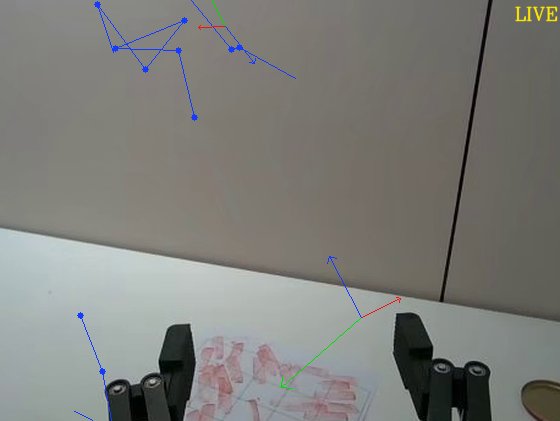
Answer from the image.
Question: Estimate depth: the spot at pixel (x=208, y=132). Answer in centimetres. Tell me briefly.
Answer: Roughly 64.6 centimeters from the viewpoint.

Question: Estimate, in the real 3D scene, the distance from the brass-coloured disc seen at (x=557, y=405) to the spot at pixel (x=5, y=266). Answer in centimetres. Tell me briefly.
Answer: They're about 72.4 centimeters apart.

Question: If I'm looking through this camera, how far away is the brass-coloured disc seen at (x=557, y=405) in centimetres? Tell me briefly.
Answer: It's about 47.2 centimeters away.

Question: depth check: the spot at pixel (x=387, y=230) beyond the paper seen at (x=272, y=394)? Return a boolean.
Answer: true

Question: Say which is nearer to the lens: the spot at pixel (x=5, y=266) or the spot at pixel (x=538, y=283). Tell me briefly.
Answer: Should be the spot at pixel (x=538, y=283).

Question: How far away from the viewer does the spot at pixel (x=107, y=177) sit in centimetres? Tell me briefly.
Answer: It's about 72.0 centimeters away.

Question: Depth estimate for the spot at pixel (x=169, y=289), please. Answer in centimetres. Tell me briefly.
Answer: The camera is 65.2 centimeters from the spot at pixel (x=169, y=289).

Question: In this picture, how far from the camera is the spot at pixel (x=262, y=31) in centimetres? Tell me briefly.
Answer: That's 57.5 centimeters.

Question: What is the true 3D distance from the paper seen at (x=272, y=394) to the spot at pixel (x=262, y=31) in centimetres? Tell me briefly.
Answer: The distance is about 41.0 centimeters.

